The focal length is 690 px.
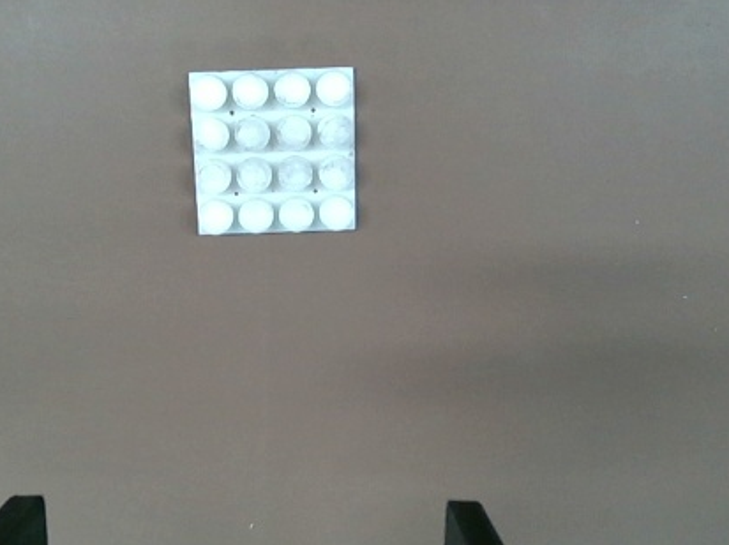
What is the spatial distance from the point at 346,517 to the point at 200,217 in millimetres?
303

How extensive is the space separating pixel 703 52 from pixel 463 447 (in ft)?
1.233

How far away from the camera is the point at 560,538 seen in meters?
0.648

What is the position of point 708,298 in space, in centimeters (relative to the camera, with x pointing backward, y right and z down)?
(-60.3, 28.8, 2.2)

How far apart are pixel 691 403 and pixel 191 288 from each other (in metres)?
0.445

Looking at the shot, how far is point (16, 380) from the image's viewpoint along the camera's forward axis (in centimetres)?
56.4

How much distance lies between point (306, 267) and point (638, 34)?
31.6 cm

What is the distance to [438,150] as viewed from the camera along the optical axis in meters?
0.553

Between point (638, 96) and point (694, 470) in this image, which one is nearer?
point (638, 96)

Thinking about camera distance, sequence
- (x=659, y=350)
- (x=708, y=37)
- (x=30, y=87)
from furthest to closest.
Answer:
1. (x=659, y=350)
2. (x=708, y=37)
3. (x=30, y=87)

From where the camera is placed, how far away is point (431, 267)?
575 mm

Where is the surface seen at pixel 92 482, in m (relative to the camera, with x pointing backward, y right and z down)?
(-0.594, -0.245, 0.189)

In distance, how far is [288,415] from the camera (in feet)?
1.953

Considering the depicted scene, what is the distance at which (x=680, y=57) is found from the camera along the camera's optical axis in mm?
553

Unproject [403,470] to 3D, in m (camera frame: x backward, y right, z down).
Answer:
(-0.617, 0.034, 0.177)

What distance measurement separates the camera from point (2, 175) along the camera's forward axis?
0.523 metres

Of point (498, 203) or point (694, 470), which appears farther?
point (694, 470)

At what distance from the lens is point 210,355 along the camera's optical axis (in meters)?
0.576

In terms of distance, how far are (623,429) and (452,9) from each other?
1.274 ft

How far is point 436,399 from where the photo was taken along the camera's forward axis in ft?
1.981

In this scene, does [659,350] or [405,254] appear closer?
[405,254]

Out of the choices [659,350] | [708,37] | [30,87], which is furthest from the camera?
[659,350]

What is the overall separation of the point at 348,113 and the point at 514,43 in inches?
5.46
